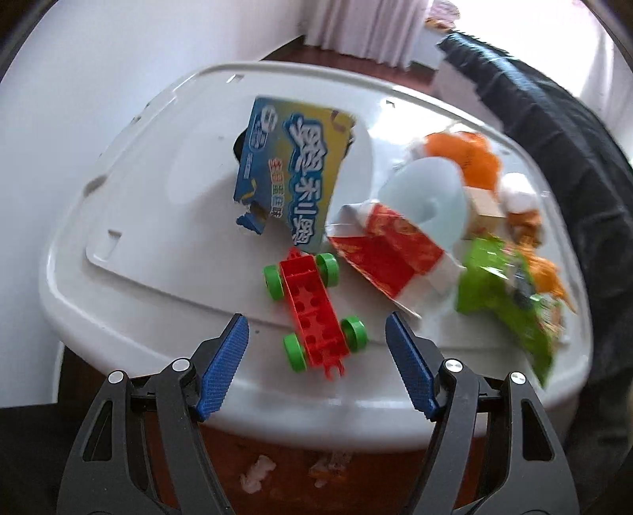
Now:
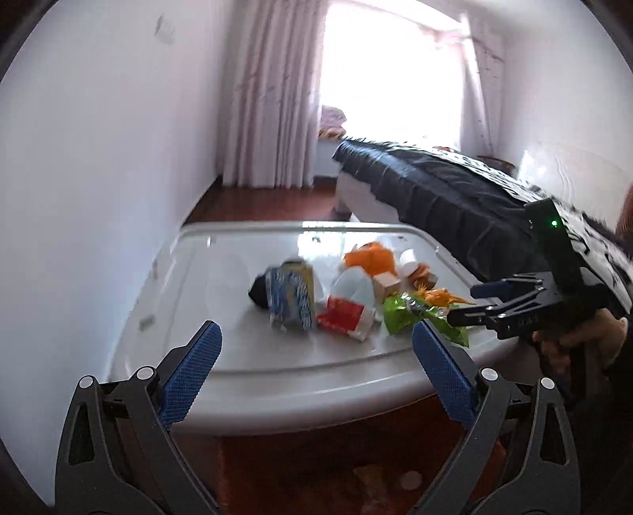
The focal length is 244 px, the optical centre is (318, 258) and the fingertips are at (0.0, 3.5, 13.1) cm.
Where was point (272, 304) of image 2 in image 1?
[238, 173]
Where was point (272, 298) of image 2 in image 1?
[241, 161]
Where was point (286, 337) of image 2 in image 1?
[252, 248]
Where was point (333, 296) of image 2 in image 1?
[386, 204]
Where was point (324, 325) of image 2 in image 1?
[347, 261]
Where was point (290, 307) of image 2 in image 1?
[274, 191]
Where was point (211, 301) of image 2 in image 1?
[183, 164]
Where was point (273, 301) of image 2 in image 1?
[241, 167]
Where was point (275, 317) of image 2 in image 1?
[240, 206]
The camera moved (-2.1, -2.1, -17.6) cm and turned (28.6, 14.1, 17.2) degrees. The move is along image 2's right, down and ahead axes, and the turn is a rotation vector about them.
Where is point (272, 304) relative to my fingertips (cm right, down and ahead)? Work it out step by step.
In image 1: (238, 173)
Lens distortion: small
Corrected for the turn = (238, 173) rotated by (-28.6, -14.1, -17.2) degrees = (161, 335)
Parallax in x = 161 - 272 = -111 px
Pixels from centre = 161 - 318 = -157 px
Depth = (focal length · move right - pixels from centre · move ahead) / parallax = (244 · (-2.1) - (-157) · (-17.6)) / (-111) = (-512.4 - 2763.2) / (-111) = -3275.6 / (-111) = 29.5 cm
Right of the camera = (x - centre x) · depth / focal length = (272 - 318) · 29.5 / 244 = -5.6 cm
Down from the camera = (y - centre y) · depth / focal length = (304 - 258) · 29.5 / 244 = 5.6 cm
From the fingertips = (right, down, depth) - fingertips = (-5.6, 5.6, 29.5) - (0.0, 3.5, 13.1) = (-5.6, 2.1, 16.4) cm
Would closing now pinch that exact spot? no
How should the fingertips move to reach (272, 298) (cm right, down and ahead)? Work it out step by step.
In image 1: (241, 161)
Lens distortion: small
Corrected for the turn = (241, 161) rotated by (-28.6, -14.1, -17.2) degrees = (164, 321)
Parallax in x = 164 - 272 = -108 px
Pixels from centre = 164 - 318 = -154 px
Depth = (focal length · move right - pixels from centre · move ahead) / parallax = (244 · (-2.1) - (-154) · (-17.6)) / (-108) = (-512.4 - 2710.4) / (-108) = -3222.8 / (-108) = 29.8 cm
Right of the camera ≈ -5.8 cm
Down from the camera ≈ 4.9 cm
From the fingertips = (right, down, depth) - fingertips = (-5.8, 4.9, 29.8) - (0.0, 3.5, 13.1) = (-5.8, 1.4, 16.7) cm
Would closing now pinch that exact spot? no
